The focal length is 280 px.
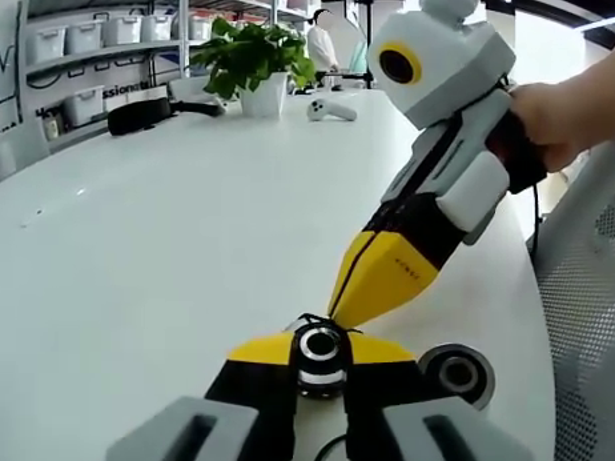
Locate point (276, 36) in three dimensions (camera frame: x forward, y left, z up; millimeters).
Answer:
(645, 98, 534)

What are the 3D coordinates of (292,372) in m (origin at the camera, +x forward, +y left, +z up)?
(0.083, 0.006, -0.046)

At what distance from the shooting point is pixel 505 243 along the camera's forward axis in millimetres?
215

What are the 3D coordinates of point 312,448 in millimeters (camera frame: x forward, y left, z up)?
(97, 0, -96)

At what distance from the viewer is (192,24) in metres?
1.949

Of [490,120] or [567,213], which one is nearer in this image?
[490,120]

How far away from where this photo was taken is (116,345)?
13.6cm

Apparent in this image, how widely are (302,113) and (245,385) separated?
810 millimetres

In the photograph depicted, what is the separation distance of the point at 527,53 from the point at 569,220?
5.993 meters

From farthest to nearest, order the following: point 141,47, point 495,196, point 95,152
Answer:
point 141,47, point 95,152, point 495,196

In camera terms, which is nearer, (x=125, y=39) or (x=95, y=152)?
(x=95, y=152)

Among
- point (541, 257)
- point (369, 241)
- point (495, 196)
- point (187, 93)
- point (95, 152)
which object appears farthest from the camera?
point (187, 93)

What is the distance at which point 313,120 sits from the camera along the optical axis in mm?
678

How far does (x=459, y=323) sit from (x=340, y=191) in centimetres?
20.3

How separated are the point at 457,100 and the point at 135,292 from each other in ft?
0.792

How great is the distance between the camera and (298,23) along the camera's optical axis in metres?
3.762

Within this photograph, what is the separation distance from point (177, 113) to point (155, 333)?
3.416ft

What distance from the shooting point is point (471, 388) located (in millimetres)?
95

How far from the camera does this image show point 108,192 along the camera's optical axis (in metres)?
0.333

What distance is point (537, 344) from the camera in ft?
0.401

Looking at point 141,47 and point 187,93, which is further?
point 141,47

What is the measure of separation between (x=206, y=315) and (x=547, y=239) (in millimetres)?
292

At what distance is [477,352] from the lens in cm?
11.2
